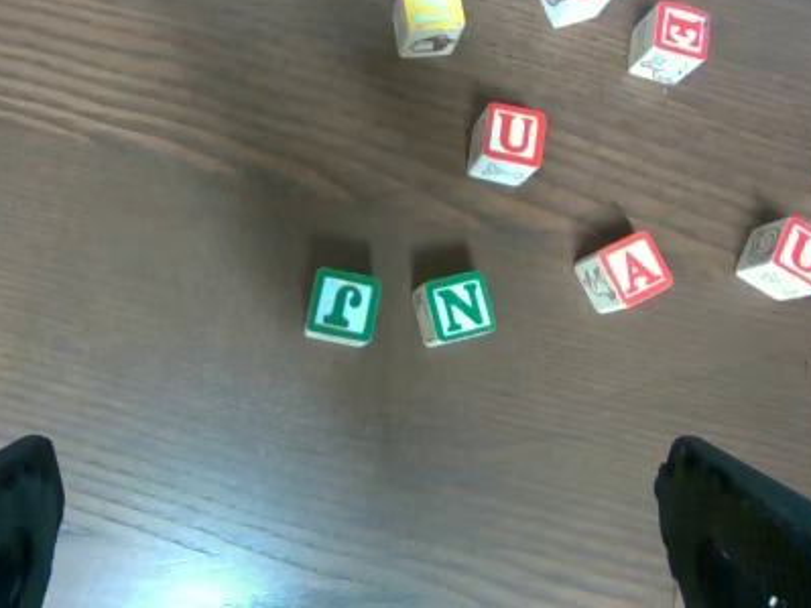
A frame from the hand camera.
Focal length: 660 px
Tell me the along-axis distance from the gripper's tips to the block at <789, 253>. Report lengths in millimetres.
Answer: Close to 226 mm.
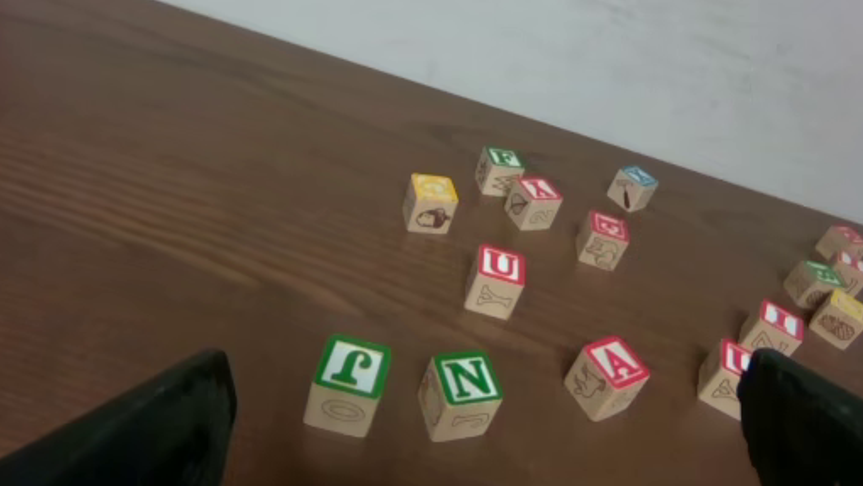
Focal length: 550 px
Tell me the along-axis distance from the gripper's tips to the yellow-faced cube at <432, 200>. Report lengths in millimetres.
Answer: Close to 271 mm.
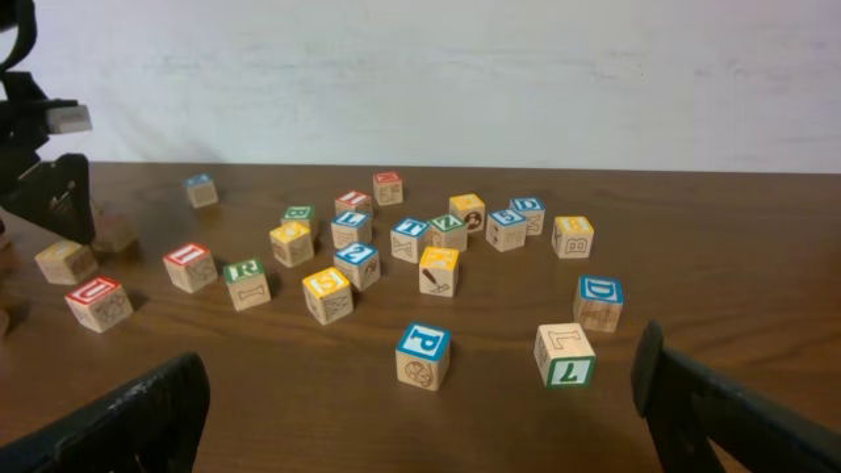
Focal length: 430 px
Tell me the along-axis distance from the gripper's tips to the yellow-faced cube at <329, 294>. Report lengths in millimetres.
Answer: Close to 215 mm.
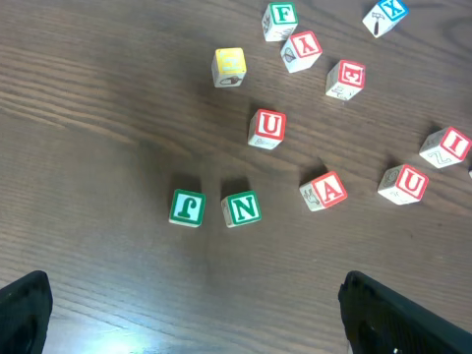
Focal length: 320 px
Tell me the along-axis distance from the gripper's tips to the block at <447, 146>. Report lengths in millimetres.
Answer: Close to 254 mm.
